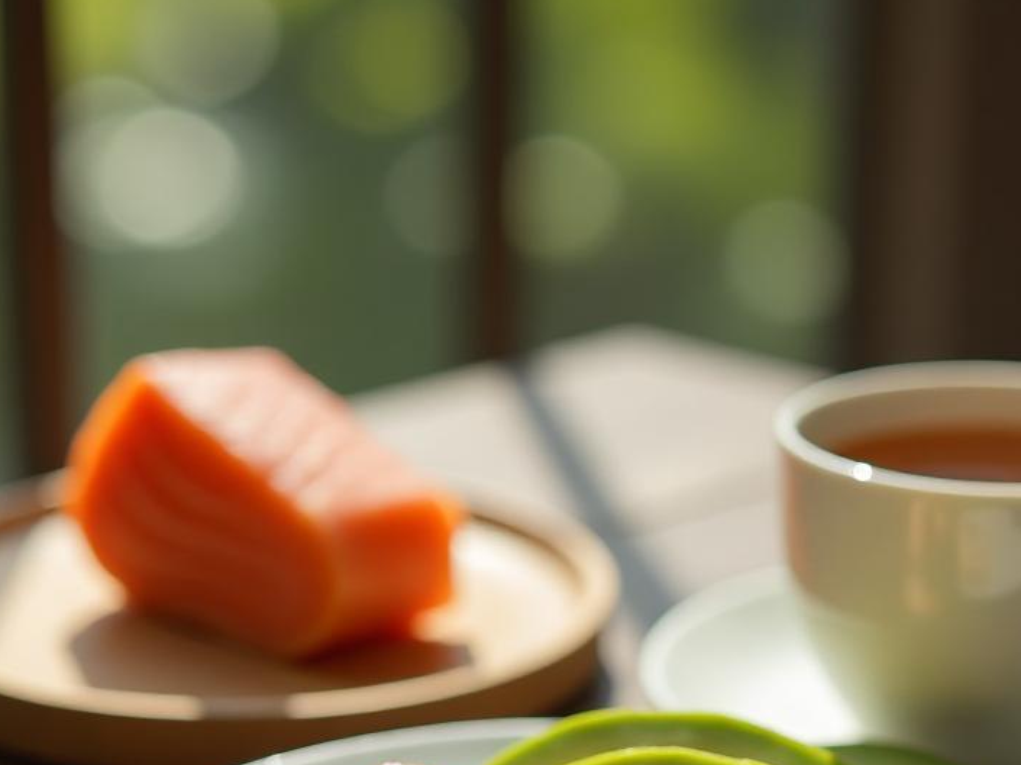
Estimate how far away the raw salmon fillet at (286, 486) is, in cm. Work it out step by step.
Opposite edges: (64, 506), (454, 506)
True size ≈ 9.3 cm
Apparent size = 454 - 64 = 390 px
Focal length ≈ 3750 px
Depth = focal length * true size / apparent size = 3750 * 9.3 / 390 = 89.4 cm
